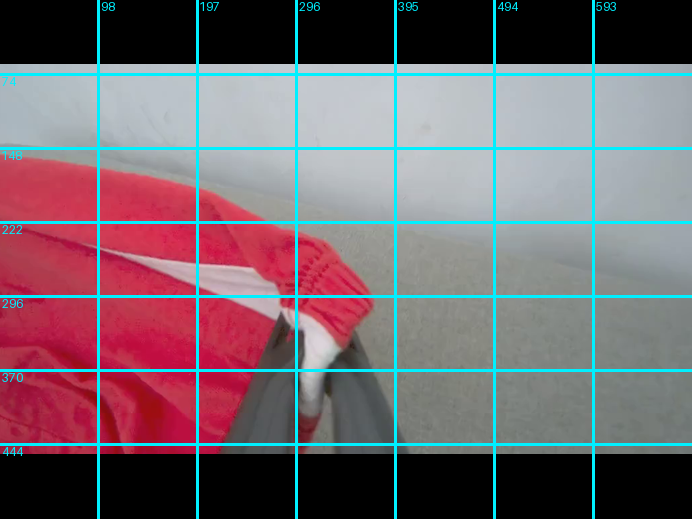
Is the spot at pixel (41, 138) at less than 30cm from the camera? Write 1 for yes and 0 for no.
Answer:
0
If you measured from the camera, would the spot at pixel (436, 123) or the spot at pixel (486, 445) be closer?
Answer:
The spot at pixel (486, 445).
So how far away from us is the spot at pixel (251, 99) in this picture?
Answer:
Approx. 37.4cm.
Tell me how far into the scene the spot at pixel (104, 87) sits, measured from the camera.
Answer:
Approx. 40.3cm.
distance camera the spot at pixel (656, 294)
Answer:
Approx. 31.7cm.
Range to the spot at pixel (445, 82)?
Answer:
Approx. 31.5cm.
